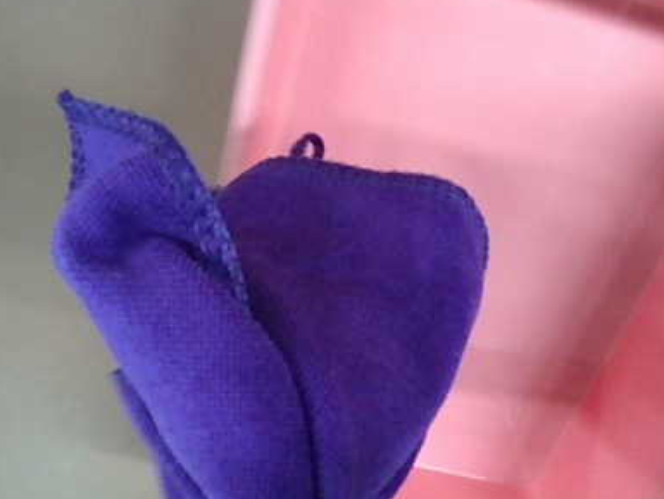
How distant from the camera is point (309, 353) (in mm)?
139

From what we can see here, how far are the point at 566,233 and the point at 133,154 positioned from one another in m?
0.278

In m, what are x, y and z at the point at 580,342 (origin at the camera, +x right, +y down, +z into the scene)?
(0.149, 0.056, 0.393)

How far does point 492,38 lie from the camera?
31.8cm

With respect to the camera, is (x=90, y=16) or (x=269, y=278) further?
(x=90, y=16)

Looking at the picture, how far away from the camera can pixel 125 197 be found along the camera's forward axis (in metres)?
0.137

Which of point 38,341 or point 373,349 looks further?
point 38,341

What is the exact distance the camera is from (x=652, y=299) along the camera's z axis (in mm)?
365

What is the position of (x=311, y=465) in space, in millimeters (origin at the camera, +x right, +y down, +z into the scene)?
(-4, 42, 128)

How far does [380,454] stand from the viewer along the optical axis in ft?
0.447

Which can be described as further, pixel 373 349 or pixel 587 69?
pixel 587 69

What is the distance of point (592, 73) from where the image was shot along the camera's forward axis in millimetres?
323

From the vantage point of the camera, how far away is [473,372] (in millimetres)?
407

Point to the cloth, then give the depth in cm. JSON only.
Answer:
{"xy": [276, 384], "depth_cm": 13.1}

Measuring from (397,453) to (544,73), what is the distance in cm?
24.0

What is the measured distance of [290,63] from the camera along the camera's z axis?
0.323 m

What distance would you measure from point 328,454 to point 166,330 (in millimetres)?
40
